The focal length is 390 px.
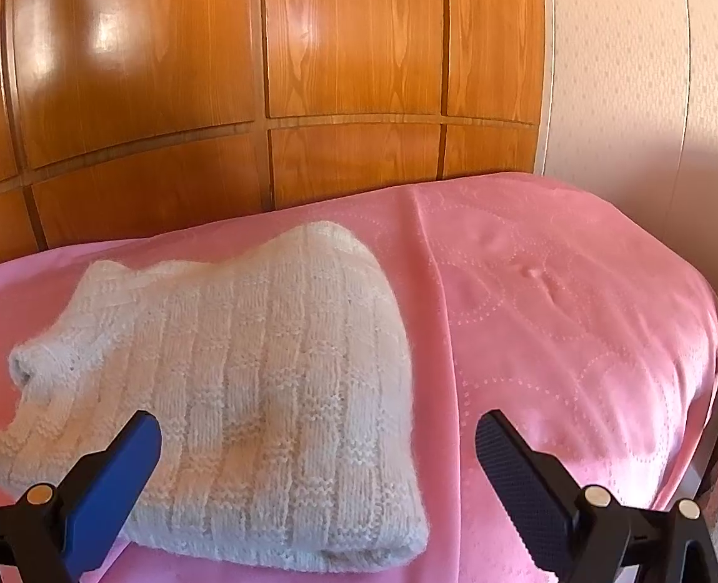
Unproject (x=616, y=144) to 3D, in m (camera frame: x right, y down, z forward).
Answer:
(0.685, -0.386, 0.793)

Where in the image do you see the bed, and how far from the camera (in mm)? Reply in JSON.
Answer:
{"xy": [598, 328], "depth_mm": 366}

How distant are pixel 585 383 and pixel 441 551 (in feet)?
0.668

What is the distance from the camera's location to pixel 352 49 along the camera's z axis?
0.563m

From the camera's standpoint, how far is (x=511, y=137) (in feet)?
2.901

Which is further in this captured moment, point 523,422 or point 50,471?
point 523,422

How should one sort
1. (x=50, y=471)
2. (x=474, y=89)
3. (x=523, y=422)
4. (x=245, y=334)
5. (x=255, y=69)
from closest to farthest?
(x=50, y=471), (x=245, y=334), (x=523, y=422), (x=255, y=69), (x=474, y=89)

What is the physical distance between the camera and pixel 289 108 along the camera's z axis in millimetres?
566

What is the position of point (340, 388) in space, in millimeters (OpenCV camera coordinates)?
(-9, 48, 188)

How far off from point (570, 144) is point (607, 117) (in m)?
0.153

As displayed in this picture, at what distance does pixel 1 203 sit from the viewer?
14.62 inches

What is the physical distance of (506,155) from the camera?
0.910 metres

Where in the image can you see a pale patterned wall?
[660,78]

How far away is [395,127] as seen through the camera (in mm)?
694

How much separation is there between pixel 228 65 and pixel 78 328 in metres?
0.455

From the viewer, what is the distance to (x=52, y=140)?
38.5 centimetres

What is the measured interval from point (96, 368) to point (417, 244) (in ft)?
1.274

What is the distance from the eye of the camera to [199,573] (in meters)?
0.163
